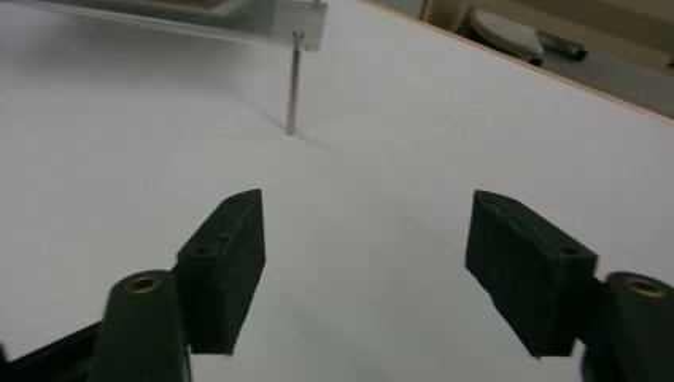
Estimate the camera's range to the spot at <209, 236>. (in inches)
Depth: 3.0 inches.
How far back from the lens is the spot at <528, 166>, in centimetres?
I'd estimate 26.4 centimetres.
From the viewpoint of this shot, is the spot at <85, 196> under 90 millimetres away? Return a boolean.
false
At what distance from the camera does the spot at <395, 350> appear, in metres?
0.163 metres from the camera.
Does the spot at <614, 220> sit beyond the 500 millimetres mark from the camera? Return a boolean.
false
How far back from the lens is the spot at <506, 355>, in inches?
The camera is 6.6 inches from the spot at <506, 355>.
